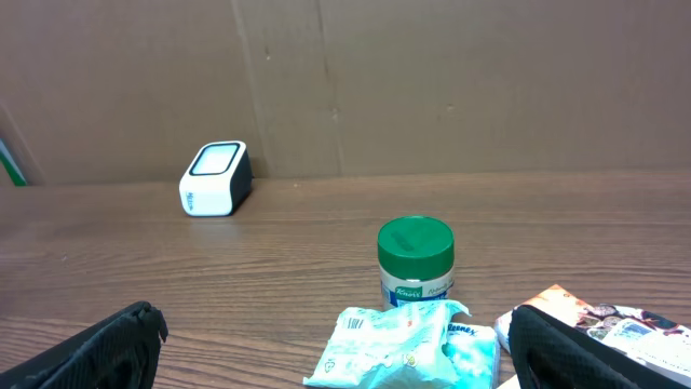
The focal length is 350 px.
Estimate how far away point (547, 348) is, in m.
0.078
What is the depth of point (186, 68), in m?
0.630
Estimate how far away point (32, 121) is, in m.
0.769
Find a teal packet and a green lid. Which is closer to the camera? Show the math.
Teal packet: at (382, 352), depth ≈ 25.9 cm
Green lid: at (416, 237), depth ≈ 30.0 cm
Depths: 25.9 < 30.0
Closer to the camera: teal packet
